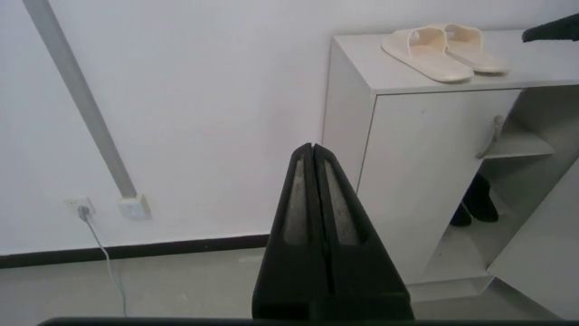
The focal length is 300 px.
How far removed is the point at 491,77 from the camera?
1.416 feet

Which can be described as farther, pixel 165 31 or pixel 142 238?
pixel 142 238

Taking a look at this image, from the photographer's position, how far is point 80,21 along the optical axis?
527mm

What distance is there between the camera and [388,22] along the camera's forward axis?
60.1cm

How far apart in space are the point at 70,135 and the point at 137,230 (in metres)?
0.347

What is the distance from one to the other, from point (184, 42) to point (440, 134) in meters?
0.497

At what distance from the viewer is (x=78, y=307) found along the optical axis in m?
0.844

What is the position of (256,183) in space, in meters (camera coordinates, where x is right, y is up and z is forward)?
(-0.084, -0.045, 0.822)

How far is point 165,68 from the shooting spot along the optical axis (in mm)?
596

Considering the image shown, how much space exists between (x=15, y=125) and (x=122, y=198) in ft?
0.899

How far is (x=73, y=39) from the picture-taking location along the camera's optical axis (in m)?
0.543

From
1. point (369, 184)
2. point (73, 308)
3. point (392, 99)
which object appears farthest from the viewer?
point (73, 308)

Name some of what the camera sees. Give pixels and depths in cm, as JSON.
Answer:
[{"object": "white shelf", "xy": [516, 144], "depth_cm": 62.5}]

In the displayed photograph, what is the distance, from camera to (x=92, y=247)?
2.957ft

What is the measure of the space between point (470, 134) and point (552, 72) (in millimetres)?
157

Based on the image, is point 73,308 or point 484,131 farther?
point 73,308

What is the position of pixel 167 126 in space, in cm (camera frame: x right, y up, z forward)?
(-27.5, 9.5, 67.8)

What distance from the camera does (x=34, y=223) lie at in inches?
31.96
